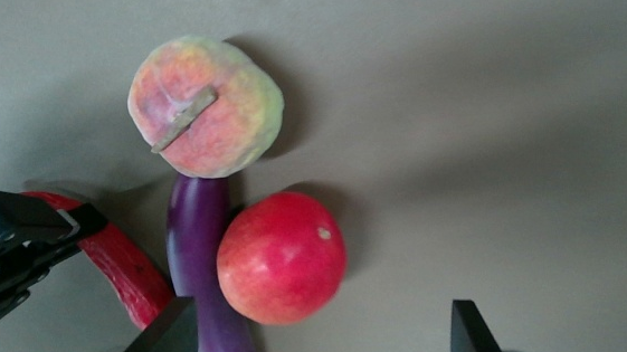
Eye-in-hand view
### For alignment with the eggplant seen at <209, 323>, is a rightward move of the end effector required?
no

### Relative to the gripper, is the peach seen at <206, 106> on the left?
yes

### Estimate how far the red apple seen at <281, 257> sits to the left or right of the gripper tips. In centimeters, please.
left 3.0 cm

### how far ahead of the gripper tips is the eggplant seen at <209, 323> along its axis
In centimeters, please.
approx. 12.0 cm

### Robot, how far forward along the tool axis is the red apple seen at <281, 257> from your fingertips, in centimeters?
approx. 7.3 cm

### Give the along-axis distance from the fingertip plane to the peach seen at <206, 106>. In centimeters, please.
approx. 5.9 cm

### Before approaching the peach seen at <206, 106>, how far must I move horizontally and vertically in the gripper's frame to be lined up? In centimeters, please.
left 6.3 cm, up 7.6 cm

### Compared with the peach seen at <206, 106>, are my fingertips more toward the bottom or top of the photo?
bottom

